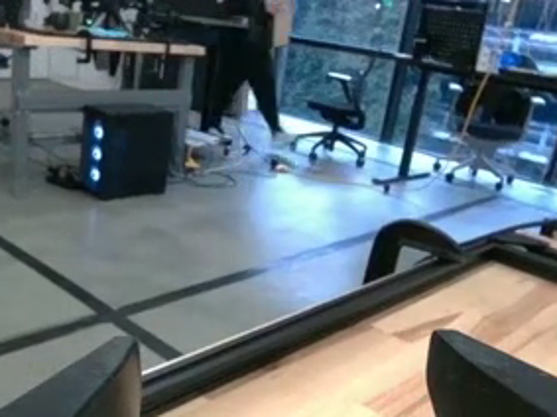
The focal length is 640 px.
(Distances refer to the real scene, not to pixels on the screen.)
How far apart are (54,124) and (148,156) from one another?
2.409ft

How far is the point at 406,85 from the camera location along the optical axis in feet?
17.27

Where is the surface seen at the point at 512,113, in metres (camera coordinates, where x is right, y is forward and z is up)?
(1.624, 4.662, 0.660)

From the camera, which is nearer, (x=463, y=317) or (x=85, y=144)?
(x=463, y=317)

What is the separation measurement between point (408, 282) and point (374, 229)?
318.5cm

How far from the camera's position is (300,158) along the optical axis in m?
5.19

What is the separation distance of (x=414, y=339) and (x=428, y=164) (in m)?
4.88

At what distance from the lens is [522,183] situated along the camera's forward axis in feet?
16.42

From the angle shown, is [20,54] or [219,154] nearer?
[20,54]

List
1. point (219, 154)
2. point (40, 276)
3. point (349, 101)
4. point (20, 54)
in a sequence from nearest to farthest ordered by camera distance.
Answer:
1. point (40, 276)
2. point (20, 54)
3. point (219, 154)
4. point (349, 101)

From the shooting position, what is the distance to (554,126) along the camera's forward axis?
4789 mm

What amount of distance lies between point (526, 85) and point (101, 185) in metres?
2.48

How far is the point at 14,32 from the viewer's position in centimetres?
312.9

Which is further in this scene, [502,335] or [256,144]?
[256,144]

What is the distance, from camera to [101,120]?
133.55 inches

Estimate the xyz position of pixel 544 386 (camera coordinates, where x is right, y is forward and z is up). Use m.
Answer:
(0.034, 0.084, -0.023)

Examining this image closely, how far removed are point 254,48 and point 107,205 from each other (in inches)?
72.19

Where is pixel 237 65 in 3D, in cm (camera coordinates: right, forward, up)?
(-31.4, 472.4, 103.6)

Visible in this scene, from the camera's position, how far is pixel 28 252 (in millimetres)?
2705

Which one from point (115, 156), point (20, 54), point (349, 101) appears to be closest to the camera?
point (20, 54)

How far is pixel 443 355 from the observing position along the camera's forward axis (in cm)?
10.2

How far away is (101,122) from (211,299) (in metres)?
1.37

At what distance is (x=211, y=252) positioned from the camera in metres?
3.05
